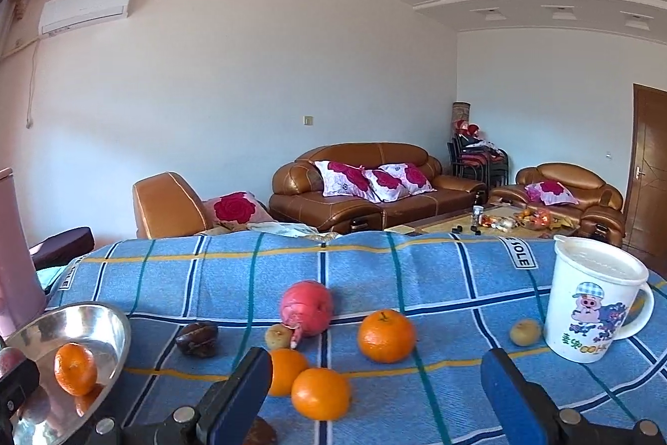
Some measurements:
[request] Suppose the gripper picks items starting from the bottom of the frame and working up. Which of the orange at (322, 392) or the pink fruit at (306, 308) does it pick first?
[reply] the orange
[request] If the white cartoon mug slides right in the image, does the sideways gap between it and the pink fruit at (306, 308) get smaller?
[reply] no
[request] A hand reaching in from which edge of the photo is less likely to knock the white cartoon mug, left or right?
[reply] left
